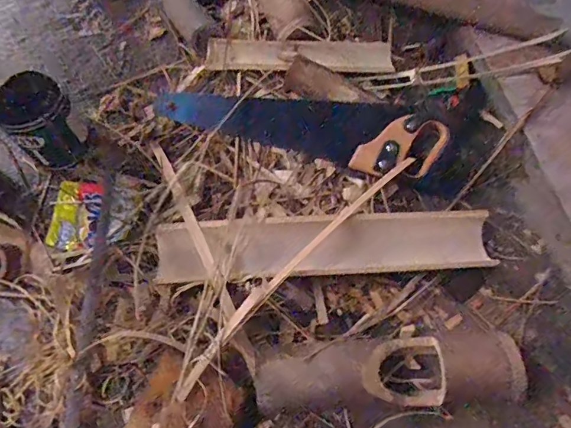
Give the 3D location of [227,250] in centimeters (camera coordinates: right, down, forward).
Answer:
(-7.5, 4.8, 56.6)

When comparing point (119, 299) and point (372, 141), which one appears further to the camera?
point (372, 141)

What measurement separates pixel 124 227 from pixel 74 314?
0.13m

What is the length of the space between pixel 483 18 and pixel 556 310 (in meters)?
0.48

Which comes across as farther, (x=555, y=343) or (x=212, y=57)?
(x=212, y=57)

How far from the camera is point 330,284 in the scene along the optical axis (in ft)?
1.93

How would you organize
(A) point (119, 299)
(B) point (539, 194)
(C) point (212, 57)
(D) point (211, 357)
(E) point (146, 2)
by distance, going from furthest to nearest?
1. (E) point (146, 2)
2. (C) point (212, 57)
3. (B) point (539, 194)
4. (A) point (119, 299)
5. (D) point (211, 357)

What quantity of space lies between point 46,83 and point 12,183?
0.16 metres

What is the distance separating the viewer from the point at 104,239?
1.989ft

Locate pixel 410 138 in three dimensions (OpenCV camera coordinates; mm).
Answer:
(180, -109, 625)

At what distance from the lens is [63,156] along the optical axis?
2.077 feet

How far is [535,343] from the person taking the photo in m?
0.55

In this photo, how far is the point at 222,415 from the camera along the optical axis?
48.3 cm

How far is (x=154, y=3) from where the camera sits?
0.81m

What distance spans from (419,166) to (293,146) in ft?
0.61

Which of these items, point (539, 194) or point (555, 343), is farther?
point (539, 194)

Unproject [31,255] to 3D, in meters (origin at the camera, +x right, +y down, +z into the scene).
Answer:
(-0.348, 0.057, 0.596)

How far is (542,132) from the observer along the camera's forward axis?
28.38 inches

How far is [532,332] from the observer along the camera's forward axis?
55.5cm

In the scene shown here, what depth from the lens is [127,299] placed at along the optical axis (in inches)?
21.94

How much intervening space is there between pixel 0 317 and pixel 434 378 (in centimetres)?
56.7

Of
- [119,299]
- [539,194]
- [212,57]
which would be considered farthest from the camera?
[212,57]

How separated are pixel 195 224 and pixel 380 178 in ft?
0.88
